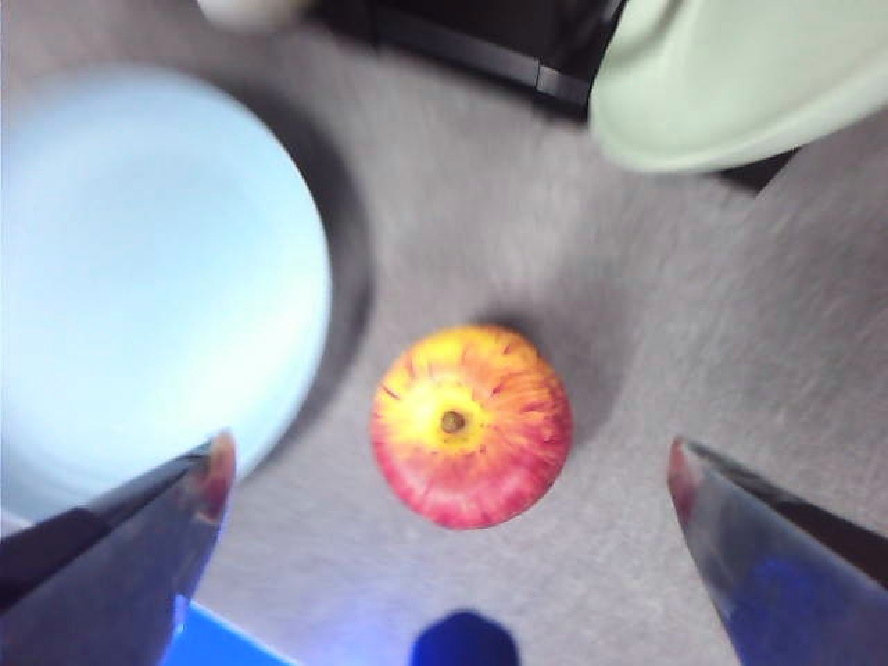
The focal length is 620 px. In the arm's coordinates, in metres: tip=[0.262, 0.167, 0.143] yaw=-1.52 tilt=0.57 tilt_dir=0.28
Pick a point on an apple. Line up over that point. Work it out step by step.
Apple: at (473, 423)
Going straight down, the gripper lands at: (483, 450)
Offset right in the picture ≈ -0.003 m
Offset up in the picture ≈ 0.008 m
Picture right, in the arm's axes = (cos(yaw), sin(yaw)) = (cos(-1.52), sin(-1.52)) = (0.051, -0.999)
Picture up, in the arm's axes = (-sin(yaw), cos(yaw)) = (0.999, 0.051)
Move = offset right · picture right + offset up · picture up = -0.003 · (0.051, -0.999) + 0.008 · (0.999, 0.051) = (0.008, 0.003) m
Target = tip + move = (0.262, 0.167) + (0.008, 0.003) = (0.270, 0.170) m
Length of the move = √(0.008² + 0.003²) = 0.009 m
Lined up already (within 0.02 m)? 0.009 < 0.02, so yes
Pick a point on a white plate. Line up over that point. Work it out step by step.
White plate: at (168, 262)
Going straight down, the gripper lands at: (483, 450)
Offset right in the picture ≈ -0.152 m
Offset up in the picture ≈ 0.084 m
Picture right, in the arm's axes = (cos(yaw), sin(yaw)) = (cos(-1.52), sin(-1.52)) = (0.051, -0.999)
Picture up, in the arm's axes = (-sin(yaw), cos(yaw)) = (0.999, 0.051)
Move = offset right · picture right + offset up · picture up = -0.152 · (0.051, -0.999) + 0.084 · (0.999, 0.051) = (0.076, 0.156) m
Target = tip + move = (0.262, 0.167) + (0.076, 0.156) = (0.338, 0.323) m
Length of the move = √(0.076² + 0.156²) = 0.174 m
Lined up already (within 0.02 m)? 0.174 ≥ 0.02, so no
